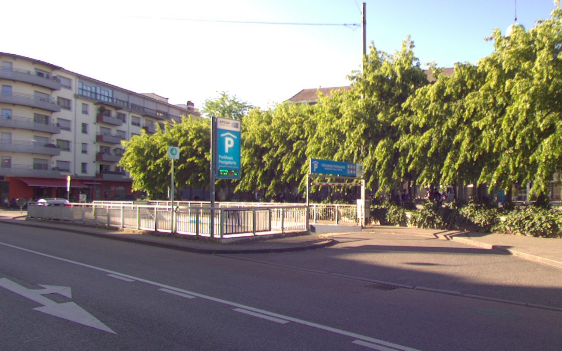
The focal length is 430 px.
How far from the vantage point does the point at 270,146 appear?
28.1 meters

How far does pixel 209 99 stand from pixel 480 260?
49.4m

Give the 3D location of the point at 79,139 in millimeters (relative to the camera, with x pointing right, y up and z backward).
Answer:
(-28512, 4941, -64617)

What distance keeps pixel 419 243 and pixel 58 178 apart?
56973 mm

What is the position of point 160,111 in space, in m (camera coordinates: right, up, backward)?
(-21.76, 11.30, -81.33)

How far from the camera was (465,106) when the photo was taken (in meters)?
14.3

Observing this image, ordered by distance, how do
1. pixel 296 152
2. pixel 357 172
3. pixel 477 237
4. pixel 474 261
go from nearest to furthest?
1. pixel 474 261
2. pixel 477 237
3. pixel 357 172
4. pixel 296 152

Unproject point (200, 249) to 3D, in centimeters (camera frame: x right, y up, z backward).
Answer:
(-227, -208, -1256)

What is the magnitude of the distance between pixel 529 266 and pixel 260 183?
21.4 meters

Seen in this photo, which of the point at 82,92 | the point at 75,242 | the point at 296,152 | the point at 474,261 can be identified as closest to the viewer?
the point at 474,261

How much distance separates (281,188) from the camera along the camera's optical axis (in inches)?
1123

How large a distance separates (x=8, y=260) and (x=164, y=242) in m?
4.67

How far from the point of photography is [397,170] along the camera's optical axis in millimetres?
18440

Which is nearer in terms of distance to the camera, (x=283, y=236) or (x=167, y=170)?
(x=283, y=236)

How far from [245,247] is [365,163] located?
8.67 m

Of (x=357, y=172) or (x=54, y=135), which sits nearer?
(x=357, y=172)

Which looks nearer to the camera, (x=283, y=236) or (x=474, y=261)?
(x=474, y=261)

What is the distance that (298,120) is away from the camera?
27.1 m

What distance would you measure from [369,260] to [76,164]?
203 feet

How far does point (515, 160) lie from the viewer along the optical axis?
13.8m

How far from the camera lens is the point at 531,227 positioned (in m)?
13.7

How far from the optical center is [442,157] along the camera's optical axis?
16395mm

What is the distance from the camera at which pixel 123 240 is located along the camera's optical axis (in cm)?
1603
